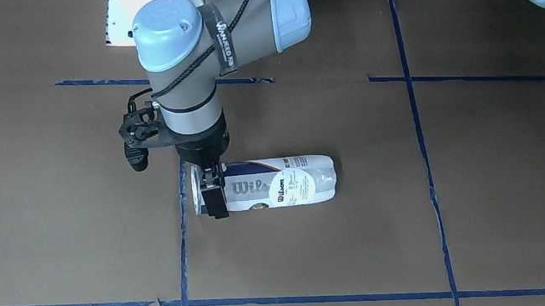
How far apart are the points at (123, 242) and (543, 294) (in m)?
0.636
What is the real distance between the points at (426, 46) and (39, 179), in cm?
72.8
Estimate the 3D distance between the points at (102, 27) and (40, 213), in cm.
37.5
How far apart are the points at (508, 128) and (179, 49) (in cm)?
65.3
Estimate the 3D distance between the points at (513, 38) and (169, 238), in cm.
74.6
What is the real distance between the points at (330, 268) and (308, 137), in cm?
23.3
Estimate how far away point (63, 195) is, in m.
0.895
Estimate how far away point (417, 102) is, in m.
1.005
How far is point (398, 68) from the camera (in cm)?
102.4
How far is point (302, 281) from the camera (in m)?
0.854
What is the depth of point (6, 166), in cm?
91.3
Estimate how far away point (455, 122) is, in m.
0.984
